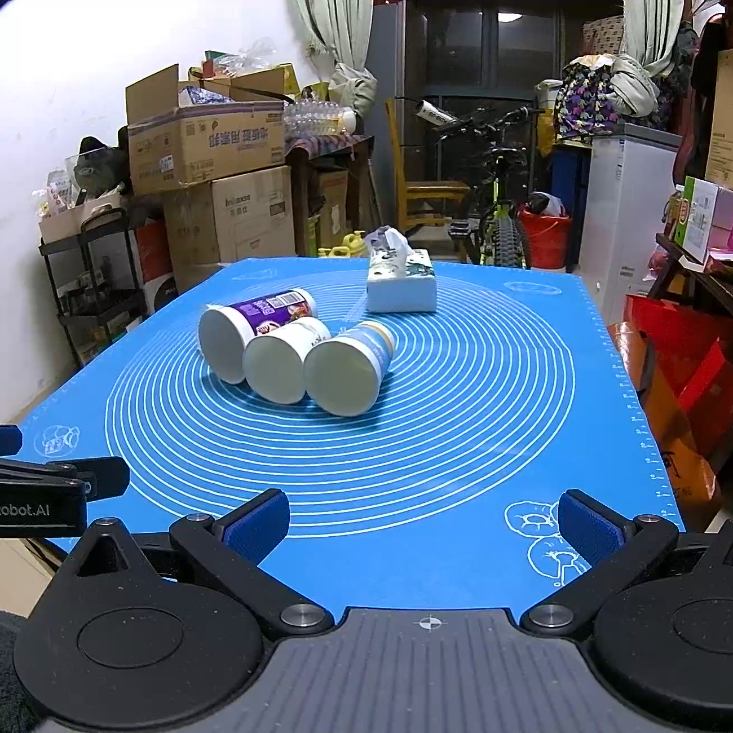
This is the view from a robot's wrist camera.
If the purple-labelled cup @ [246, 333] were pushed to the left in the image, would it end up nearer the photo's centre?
no

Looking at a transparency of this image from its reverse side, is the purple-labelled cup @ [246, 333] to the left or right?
right

